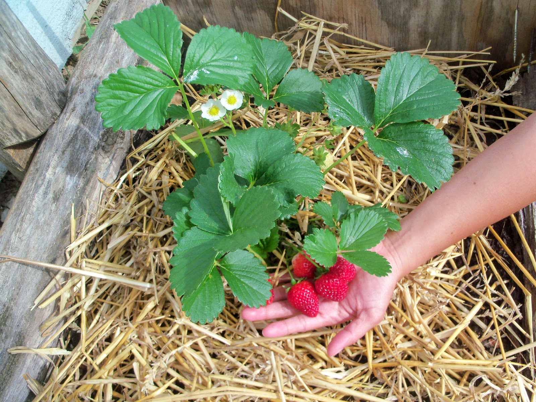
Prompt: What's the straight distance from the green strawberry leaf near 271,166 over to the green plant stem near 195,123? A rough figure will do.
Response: ~0.09 metres

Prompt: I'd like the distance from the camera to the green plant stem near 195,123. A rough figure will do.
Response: ~0.55 metres

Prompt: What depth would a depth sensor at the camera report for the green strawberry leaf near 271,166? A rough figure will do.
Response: ~0.54 metres

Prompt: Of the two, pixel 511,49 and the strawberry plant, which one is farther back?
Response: pixel 511,49

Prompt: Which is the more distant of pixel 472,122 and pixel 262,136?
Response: pixel 472,122

